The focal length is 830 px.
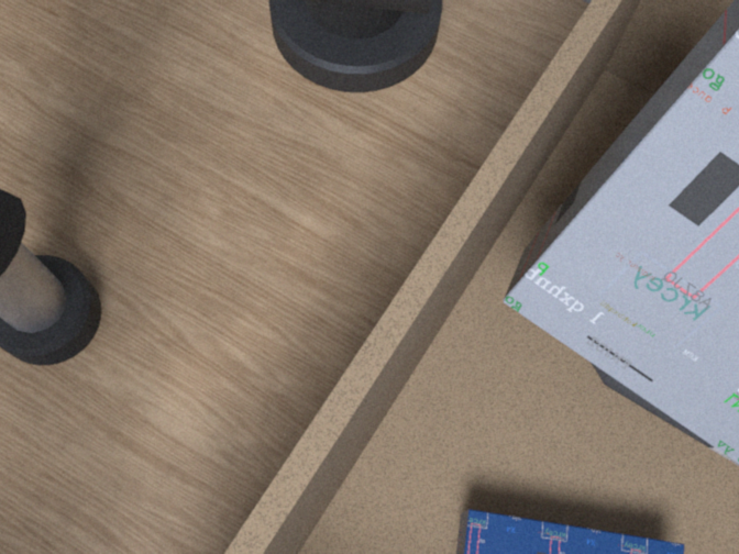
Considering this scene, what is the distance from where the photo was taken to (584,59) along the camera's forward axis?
438mm

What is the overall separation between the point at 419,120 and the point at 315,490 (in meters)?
0.357

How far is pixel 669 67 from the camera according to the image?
0.640 m

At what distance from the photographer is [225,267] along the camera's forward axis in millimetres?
618

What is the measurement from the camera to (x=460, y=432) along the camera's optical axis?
0.579 metres

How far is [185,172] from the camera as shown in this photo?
25.36 inches

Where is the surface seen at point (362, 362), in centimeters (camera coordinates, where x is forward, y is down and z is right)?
(37.1, 3.8, -0.3)

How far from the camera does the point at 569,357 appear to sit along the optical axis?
59.9 cm

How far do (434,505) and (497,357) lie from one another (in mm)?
114

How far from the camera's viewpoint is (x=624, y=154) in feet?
1.281

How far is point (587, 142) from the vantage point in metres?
0.660

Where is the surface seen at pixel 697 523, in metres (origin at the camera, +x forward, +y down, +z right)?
(0.562, 0.168, 0.224)

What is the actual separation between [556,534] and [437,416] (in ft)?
0.376

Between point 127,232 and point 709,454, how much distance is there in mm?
453

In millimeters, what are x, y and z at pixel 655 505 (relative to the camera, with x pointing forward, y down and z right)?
(566, 157, 197)

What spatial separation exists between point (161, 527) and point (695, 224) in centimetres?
38.8

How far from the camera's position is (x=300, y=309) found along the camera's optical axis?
60.9 cm

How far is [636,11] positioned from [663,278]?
0.959 feet
